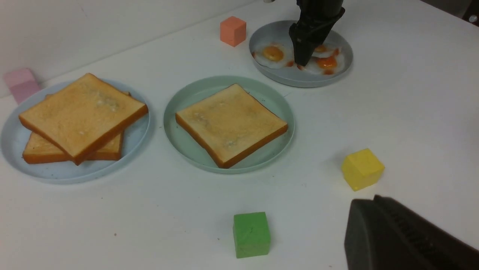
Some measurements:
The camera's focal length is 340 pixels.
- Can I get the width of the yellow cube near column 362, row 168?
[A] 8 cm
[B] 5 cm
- B
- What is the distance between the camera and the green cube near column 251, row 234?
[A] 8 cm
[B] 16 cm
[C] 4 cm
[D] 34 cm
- D
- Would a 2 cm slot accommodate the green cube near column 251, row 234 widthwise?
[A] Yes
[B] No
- B
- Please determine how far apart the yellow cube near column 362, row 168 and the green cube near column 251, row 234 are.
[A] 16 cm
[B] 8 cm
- A
